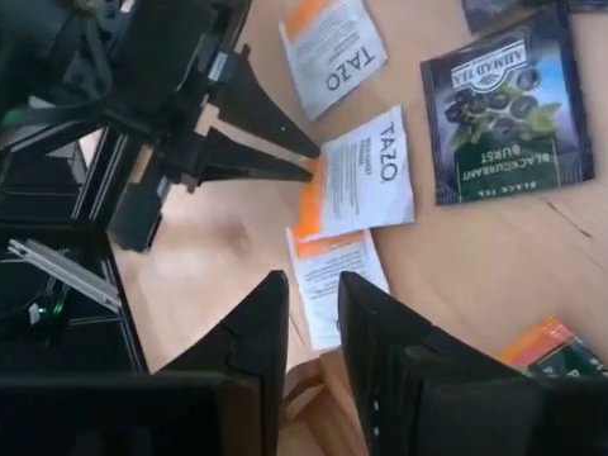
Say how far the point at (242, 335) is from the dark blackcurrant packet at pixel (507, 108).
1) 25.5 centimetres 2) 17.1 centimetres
2

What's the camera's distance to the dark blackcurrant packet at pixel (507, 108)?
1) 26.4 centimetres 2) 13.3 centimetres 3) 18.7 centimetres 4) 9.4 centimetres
3

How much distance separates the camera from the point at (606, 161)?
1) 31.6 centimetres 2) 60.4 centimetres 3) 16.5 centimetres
3

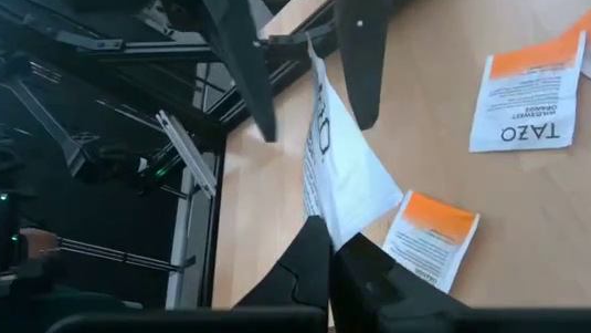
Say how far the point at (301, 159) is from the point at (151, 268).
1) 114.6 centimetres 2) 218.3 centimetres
2

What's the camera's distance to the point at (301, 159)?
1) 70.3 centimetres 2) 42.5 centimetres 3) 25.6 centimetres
2

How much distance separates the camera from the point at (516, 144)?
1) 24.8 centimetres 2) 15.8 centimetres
1

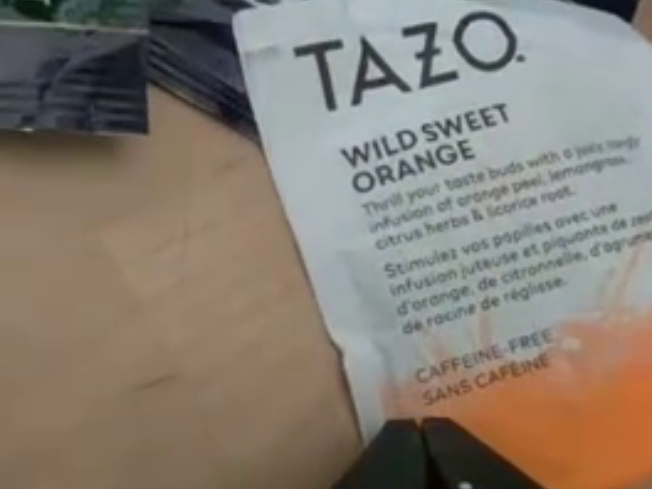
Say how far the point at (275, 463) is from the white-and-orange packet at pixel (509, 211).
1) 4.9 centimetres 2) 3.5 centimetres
1

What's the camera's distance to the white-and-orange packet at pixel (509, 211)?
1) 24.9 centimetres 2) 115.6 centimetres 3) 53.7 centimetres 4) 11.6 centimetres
4

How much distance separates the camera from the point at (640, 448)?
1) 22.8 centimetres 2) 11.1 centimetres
2

